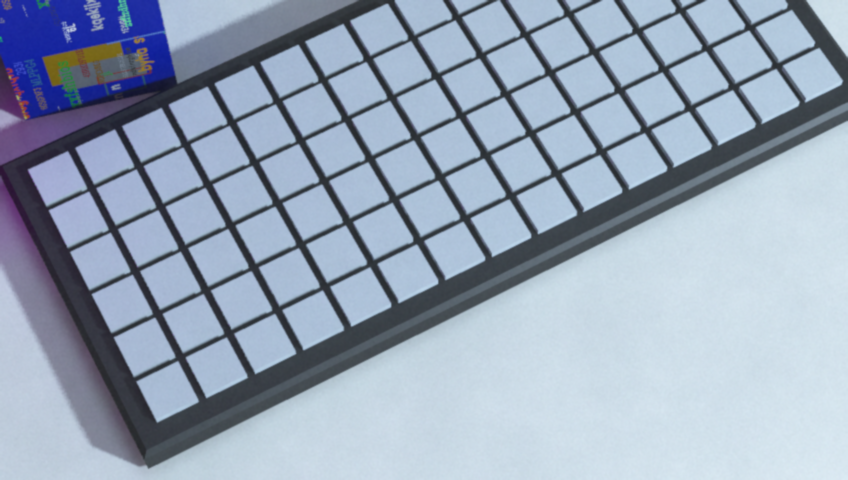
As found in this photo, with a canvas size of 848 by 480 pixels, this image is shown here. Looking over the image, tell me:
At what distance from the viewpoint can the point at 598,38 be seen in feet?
2.607

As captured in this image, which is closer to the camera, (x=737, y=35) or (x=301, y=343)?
(x=301, y=343)

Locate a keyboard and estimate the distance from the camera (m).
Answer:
(394,181), 0.770 m

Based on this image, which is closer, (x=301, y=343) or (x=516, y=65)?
(x=301, y=343)

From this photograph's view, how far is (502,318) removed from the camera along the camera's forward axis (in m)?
0.764

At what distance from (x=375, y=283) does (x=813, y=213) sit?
166mm

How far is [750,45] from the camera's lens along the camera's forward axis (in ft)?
2.600

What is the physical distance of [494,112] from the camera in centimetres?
78.2

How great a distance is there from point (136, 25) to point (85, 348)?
11.8 cm

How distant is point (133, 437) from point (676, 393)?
0.192 meters

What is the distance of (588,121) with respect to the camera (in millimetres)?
779

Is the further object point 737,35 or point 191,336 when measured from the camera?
point 737,35

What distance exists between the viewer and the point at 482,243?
762 millimetres

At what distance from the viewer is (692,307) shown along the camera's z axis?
2.509 ft

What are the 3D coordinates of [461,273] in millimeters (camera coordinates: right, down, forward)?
(13, 12, 757)

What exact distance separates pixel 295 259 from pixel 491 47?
0.114m

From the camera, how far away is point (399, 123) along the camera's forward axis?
780mm

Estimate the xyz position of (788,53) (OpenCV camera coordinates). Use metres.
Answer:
(0.137, -0.070, 0.791)
